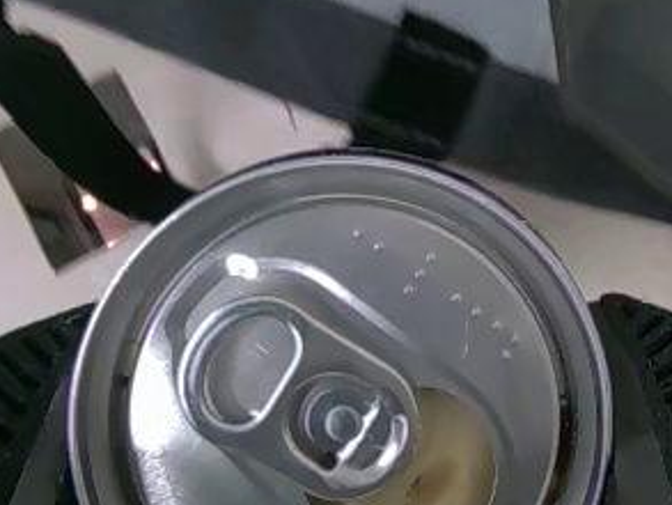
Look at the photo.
Query: the depth at the point at (x=260, y=290)?
Options: 61 mm | 223 mm | 94 mm | 145 mm
Result: 94 mm
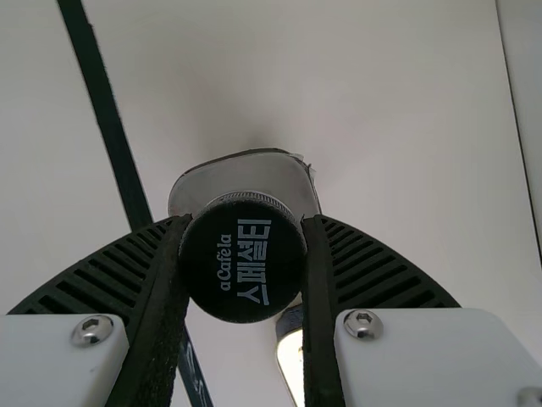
Query: the depth at the point at (x=388, y=184)?
Options: 149 mm | 265 mm
Result: 265 mm
